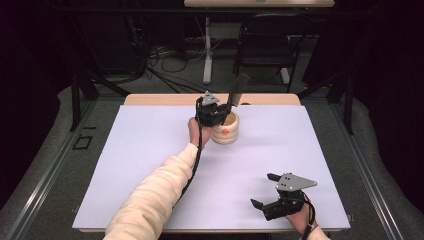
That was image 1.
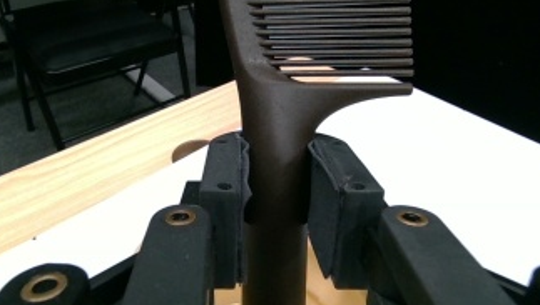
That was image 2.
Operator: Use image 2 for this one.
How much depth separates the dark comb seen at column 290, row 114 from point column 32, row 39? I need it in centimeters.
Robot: approximately 81.2 centimeters
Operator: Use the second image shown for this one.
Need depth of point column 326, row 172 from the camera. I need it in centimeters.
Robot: approximately 8.9 centimeters
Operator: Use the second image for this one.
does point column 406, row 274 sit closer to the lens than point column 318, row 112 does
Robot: yes
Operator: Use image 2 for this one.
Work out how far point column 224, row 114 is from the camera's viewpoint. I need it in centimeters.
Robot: approximately 39.0 centimeters
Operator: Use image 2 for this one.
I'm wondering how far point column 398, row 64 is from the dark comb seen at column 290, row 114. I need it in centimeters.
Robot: approximately 3.4 centimeters
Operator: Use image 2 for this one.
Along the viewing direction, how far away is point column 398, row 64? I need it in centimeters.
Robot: approximately 10.4 centimeters
